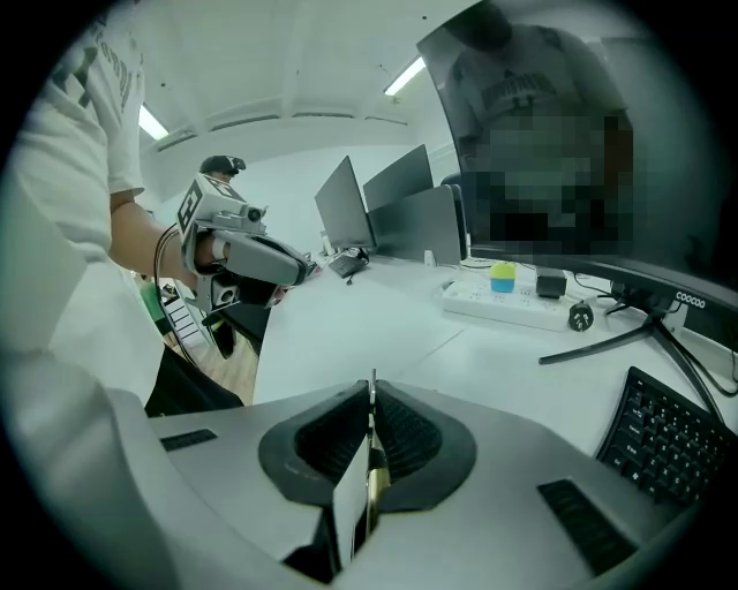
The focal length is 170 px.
camera to pixel (x=519, y=365) distance pls
(Unit: centimetres)
=> 17.3
Is pixel (x=275, y=209) at less than 100 cm from the camera? Write 1 for yes and 0 for no.
=> 0
What depth does the camera see pixel (x=246, y=269) at? (Unit: centimetres)
=> 14.7
Which of pixel (x=225, y=378) and pixel (x=275, y=273) is at the front, depth-wise?
=> pixel (x=275, y=273)
Is pixel (x=251, y=382) or pixel (x=307, y=349) the nearer one?
=> pixel (x=307, y=349)
I want to know how far pixel (x=307, y=349) is from pixel (x=275, y=209). (Unit: centimetres)
=> 299.3
